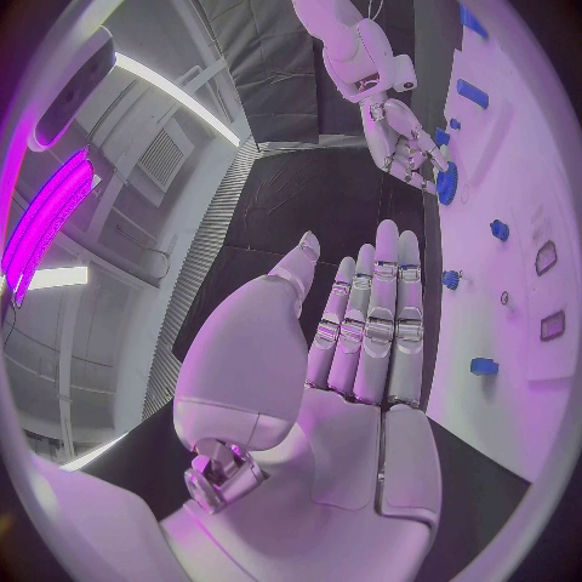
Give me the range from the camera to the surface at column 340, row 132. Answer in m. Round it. ~1.01 metres
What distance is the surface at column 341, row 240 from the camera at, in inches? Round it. ~32 inches
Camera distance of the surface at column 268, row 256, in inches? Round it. ~38 inches
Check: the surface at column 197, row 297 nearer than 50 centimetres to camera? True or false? false
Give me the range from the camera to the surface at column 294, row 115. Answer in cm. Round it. ~96 centimetres
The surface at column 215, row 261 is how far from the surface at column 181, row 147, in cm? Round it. ~174 centimetres
